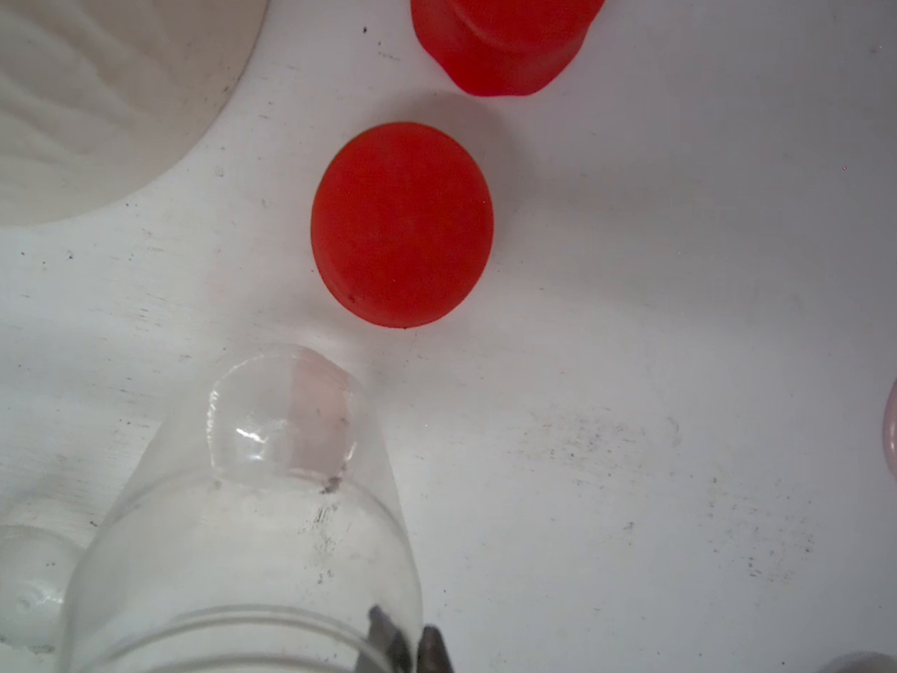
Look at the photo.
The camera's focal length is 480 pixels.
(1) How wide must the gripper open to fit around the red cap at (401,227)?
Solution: 6.4 centimeters.
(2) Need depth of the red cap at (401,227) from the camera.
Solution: 16.7 centimeters.
